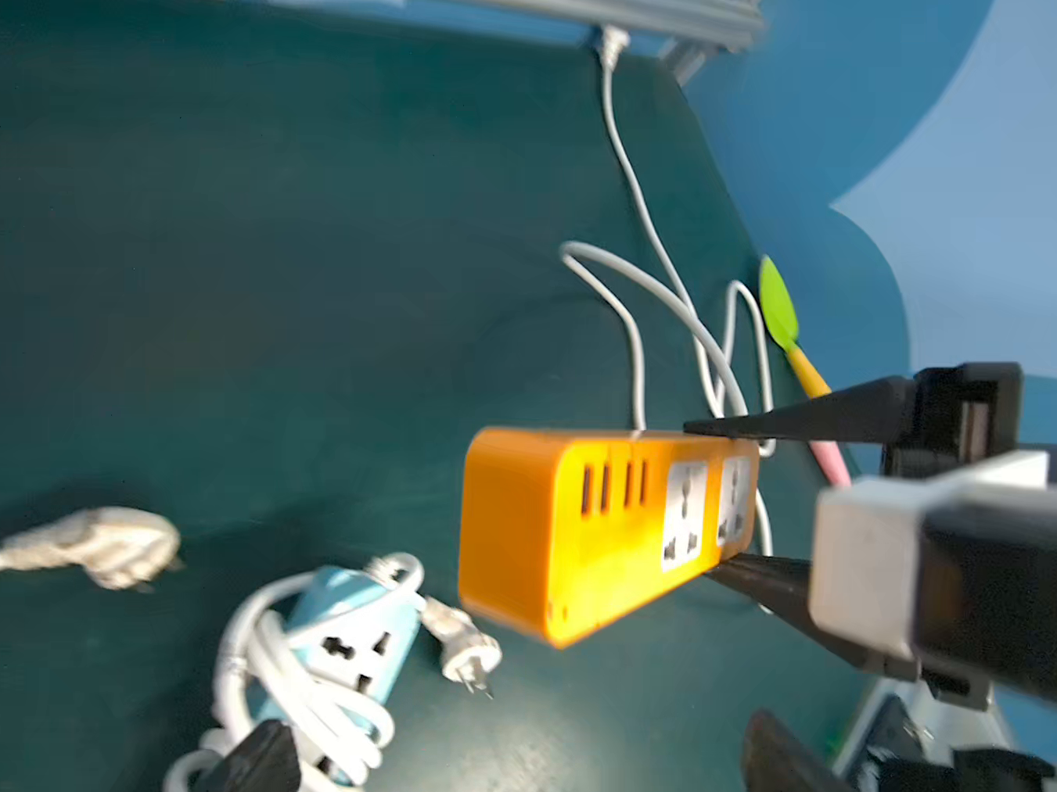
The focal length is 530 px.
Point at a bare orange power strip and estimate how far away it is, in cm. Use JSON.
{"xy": [600, 517], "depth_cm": 14.3}
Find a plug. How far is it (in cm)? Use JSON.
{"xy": [470, 651], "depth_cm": 29.4}
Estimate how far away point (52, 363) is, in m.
0.252
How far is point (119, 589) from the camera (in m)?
0.243
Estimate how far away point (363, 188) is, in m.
0.368
